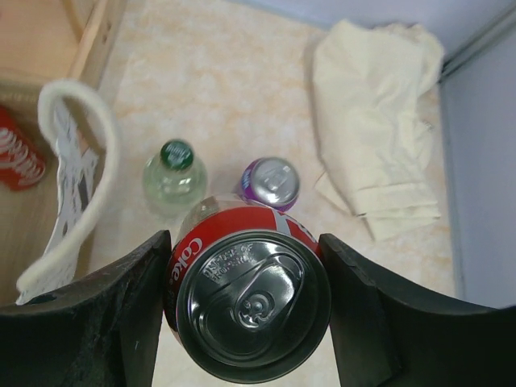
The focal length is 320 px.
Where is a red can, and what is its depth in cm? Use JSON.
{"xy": [22, 164], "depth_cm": 32.4}
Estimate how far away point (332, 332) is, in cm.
12.9
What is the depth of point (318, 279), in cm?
11.0
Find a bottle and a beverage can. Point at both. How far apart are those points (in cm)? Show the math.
Bottle: pixel (174, 173), depth ≈ 26.6 cm
Beverage can: pixel (247, 302), depth ≈ 10.5 cm
Gap in the image plane ≈ 8.6 cm
Depth gap = 26.6 − 10.5 = 16.1 cm
Distance = √(gap in the image plane² + depth gap²) = √(8.6² + 16.1²) = 18.3 cm
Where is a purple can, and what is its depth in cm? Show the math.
Location: (269, 181)
Edges: (244, 171), (299, 191)
Size in the image = √((299 − 244)² + (191 − 171)²) = 59 px
True size ≈ 6.2 cm
Distance = focal length × true size ÷ size in the image = 320 × 6.2 ÷ 59 = 33.6 cm
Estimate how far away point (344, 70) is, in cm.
49.2
